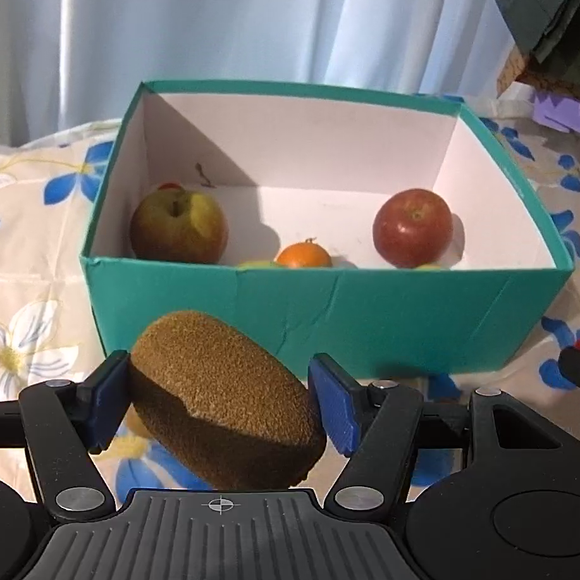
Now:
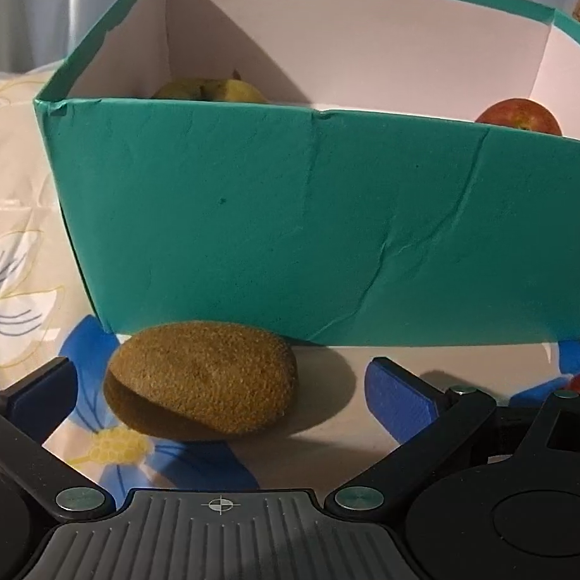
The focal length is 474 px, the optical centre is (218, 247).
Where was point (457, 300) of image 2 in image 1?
[340, 355]
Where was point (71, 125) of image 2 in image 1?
[102, 270]
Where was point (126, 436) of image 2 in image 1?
[132, 441]
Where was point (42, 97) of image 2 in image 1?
[84, 253]
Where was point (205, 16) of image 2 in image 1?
[175, 123]
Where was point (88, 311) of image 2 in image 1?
[101, 360]
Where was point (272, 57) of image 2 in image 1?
[227, 153]
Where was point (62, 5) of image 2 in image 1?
[54, 87]
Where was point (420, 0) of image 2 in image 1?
[345, 107]
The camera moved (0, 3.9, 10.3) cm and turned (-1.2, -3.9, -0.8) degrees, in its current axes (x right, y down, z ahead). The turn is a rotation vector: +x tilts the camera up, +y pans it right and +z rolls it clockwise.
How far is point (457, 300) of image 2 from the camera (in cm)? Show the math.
In image 1: (340, 355)
Lens distortion: too large to triangulate
Depth ≈ 16.1 cm
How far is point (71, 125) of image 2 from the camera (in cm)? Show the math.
In image 1: (102, 270)
Lens distortion: too large to triangulate
Depth ≈ 12.2 cm
